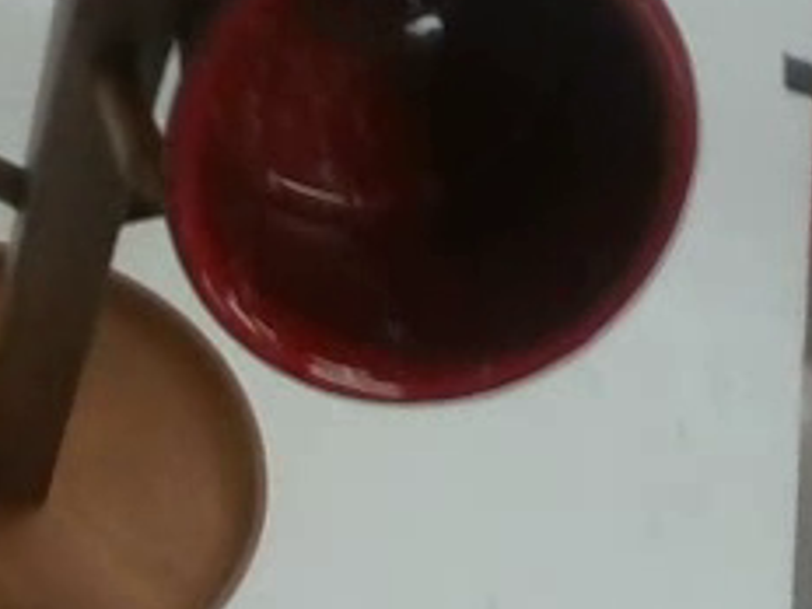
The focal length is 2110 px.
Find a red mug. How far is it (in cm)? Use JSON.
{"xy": [435, 106], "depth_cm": 47.6}
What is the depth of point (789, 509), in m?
0.674
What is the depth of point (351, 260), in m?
0.465
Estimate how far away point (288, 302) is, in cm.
42.5
